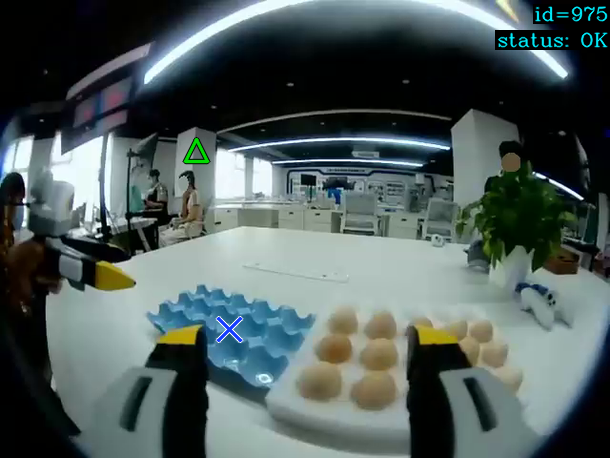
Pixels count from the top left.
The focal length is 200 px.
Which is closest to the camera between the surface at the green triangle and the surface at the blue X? surface at the blue X
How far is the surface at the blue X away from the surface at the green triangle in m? 4.39
